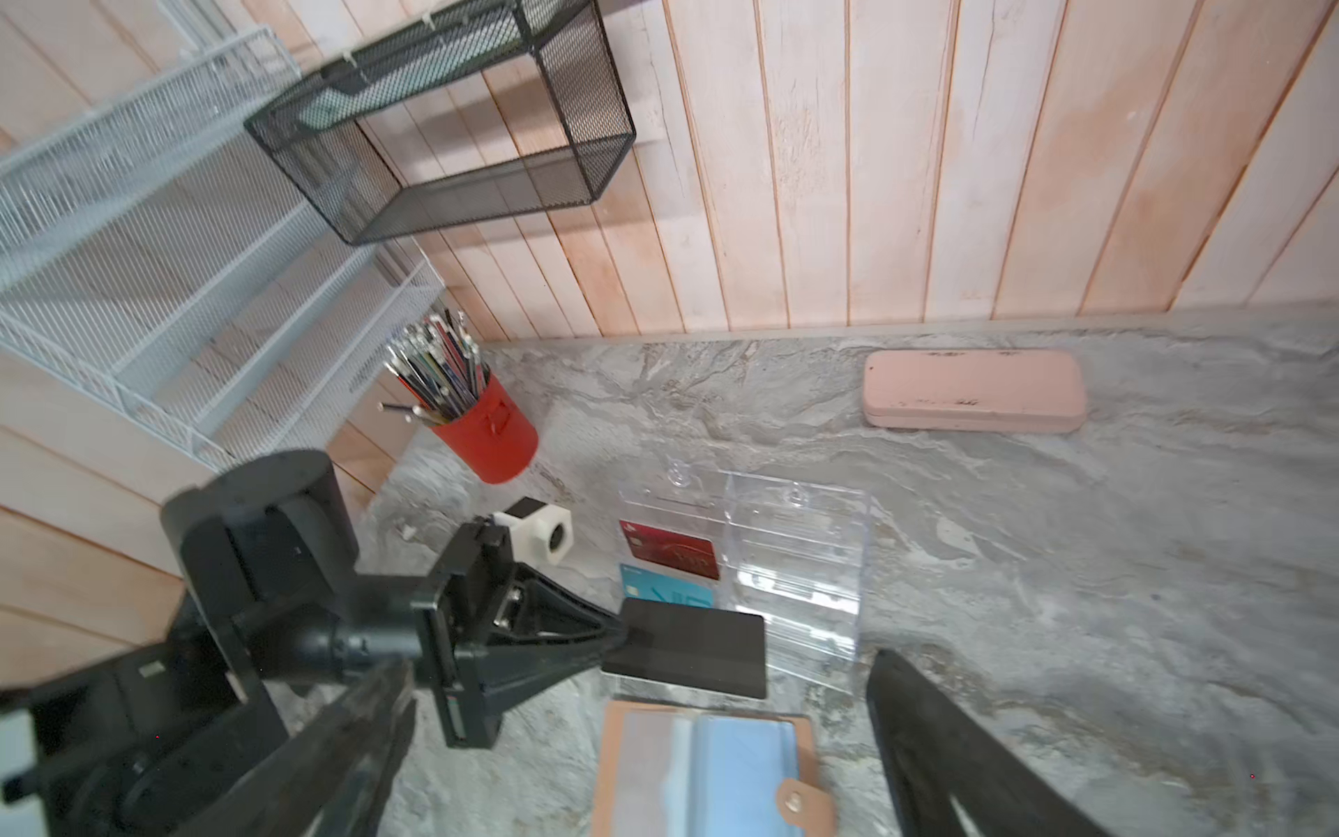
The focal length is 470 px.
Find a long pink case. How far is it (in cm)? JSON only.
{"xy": [976, 391], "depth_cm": 41.8}
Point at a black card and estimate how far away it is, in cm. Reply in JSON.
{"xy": [681, 651], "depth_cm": 25.0}
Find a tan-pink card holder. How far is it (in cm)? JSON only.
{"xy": [706, 775], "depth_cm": 34.0}
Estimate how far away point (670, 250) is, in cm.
58.3
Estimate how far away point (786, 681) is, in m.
0.36
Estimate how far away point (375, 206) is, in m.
0.56
